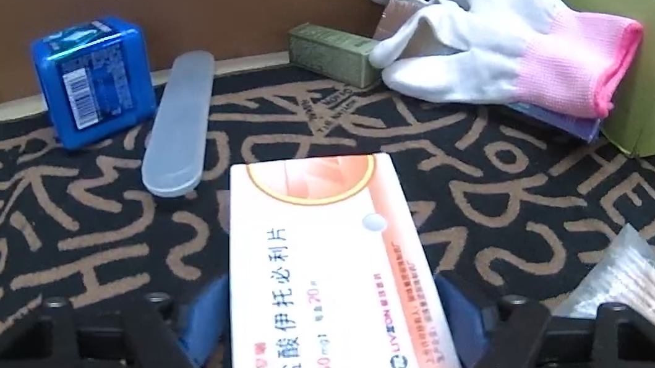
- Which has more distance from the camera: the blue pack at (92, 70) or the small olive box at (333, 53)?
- The small olive box
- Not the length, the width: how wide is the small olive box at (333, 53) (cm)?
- About 3.0cm
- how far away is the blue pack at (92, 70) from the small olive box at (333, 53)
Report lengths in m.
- About 0.138m
